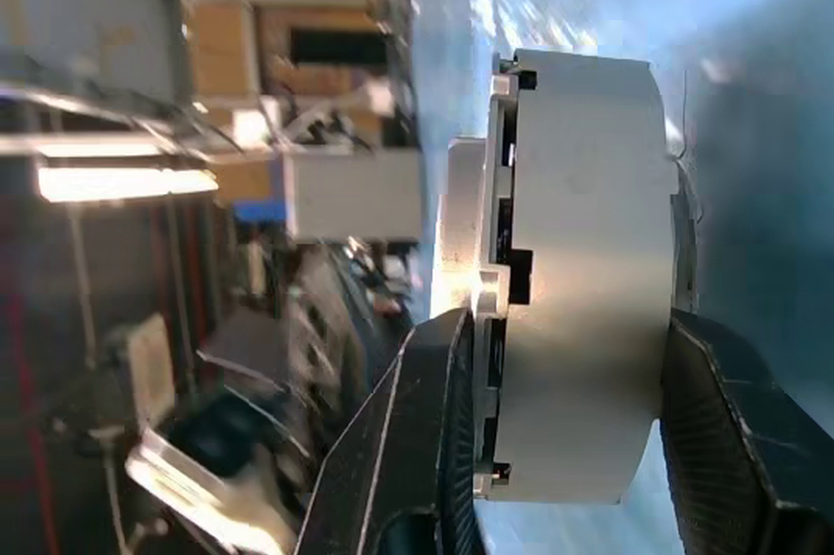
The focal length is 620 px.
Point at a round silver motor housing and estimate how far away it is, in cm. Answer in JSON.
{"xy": [554, 229], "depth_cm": 8.7}
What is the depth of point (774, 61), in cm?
12.2
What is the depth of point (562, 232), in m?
0.087
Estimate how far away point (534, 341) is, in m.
0.086
